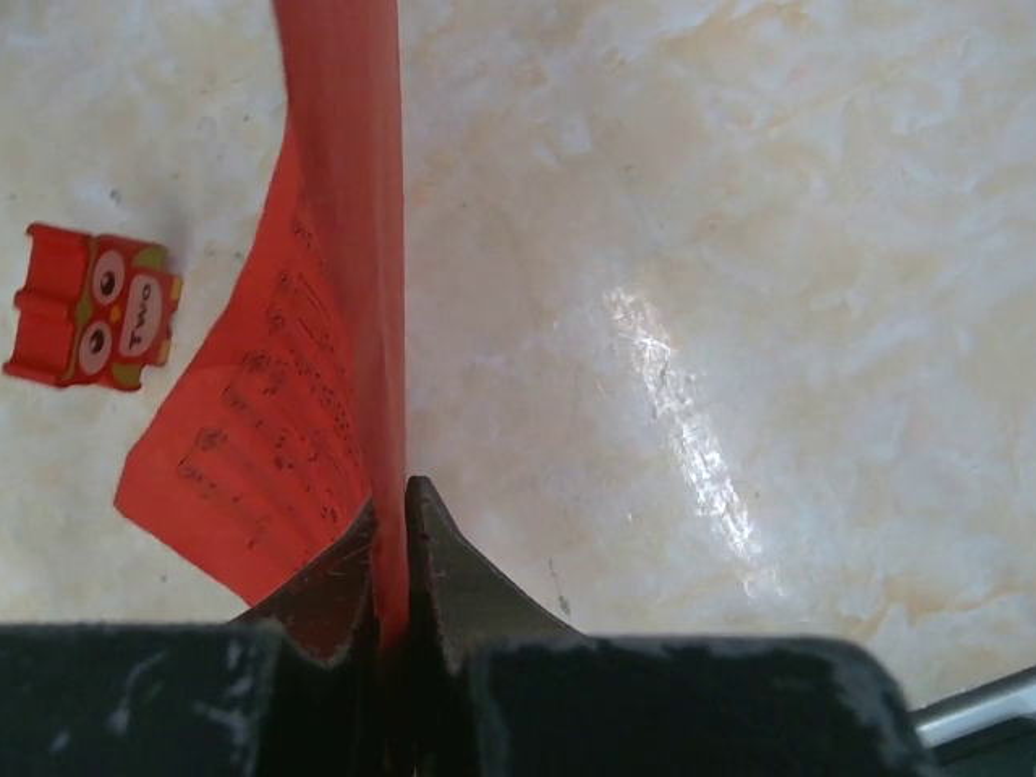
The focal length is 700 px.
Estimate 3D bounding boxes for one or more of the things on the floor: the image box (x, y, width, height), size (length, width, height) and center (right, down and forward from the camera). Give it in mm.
- red toy block: [3, 223, 178, 167]; [51, 22, 68]; [-139, -26, 226] mm

